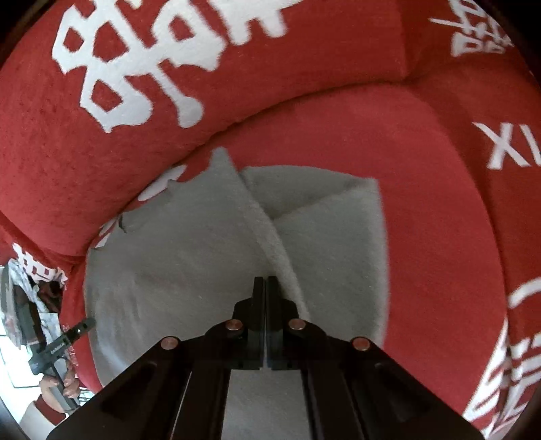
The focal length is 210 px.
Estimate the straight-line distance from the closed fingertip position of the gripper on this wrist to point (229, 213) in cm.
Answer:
5.5

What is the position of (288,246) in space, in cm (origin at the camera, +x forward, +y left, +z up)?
(12.1, -1.4, -1.0)

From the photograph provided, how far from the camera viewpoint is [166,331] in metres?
0.138

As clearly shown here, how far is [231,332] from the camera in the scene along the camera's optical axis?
0.074m

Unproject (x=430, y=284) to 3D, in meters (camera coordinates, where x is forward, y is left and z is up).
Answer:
(0.090, -0.096, -0.032)

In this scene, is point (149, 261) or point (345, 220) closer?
point (345, 220)

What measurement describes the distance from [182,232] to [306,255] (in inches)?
3.85

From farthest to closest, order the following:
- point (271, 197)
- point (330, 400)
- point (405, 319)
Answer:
point (271, 197), point (405, 319), point (330, 400)

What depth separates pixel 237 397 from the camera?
0.342 feet

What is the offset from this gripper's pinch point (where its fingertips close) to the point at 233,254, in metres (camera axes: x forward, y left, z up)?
(0.004, 0.022, 0.021)

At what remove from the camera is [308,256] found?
0.116 metres

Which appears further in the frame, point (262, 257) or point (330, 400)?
point (262, 257)

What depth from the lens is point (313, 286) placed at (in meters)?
0.111

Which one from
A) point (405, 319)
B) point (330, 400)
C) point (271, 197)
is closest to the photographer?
point (330, 400)

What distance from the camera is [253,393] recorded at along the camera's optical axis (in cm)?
10.2

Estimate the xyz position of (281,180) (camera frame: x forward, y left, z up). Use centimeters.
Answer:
(13.4, -1.0, 3.2)

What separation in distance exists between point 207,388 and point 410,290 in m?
0.112

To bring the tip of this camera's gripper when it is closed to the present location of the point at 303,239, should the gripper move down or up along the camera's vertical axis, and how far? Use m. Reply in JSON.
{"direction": "up", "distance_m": 0.031}

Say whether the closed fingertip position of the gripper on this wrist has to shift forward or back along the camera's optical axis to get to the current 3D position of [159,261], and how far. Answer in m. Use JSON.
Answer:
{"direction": "forward", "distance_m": 0.030}

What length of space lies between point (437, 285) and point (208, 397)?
0.414 ft

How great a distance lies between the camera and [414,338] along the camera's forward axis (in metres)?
0.087

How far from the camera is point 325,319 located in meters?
0.104

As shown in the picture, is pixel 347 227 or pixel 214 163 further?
pixel 214 163

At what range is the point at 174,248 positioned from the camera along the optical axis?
156mm

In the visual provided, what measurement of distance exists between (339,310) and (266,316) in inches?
1.74

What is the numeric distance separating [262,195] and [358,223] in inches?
2.53

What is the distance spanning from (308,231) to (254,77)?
0.130 metres
